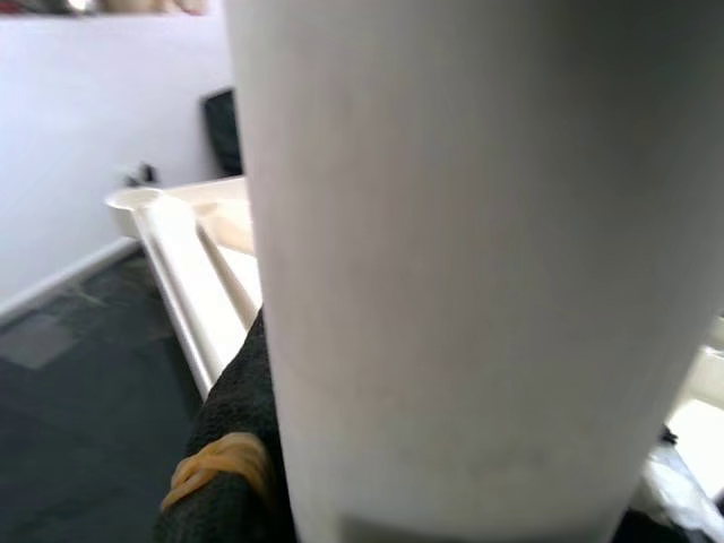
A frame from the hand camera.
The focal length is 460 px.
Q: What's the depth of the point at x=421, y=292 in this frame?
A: approximately 56 mm
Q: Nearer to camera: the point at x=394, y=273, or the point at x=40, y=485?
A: the point at x=394, y=273
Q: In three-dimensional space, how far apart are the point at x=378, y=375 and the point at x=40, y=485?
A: approximately 268 mm
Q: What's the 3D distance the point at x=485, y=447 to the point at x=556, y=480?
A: approximately 13 mm
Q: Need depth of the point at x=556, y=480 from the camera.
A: approximately 66 mm
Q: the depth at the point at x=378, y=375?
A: approximately 60 mm
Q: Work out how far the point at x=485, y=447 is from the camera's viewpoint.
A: approximately 62 mm
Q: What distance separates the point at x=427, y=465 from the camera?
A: approximately 64 mm
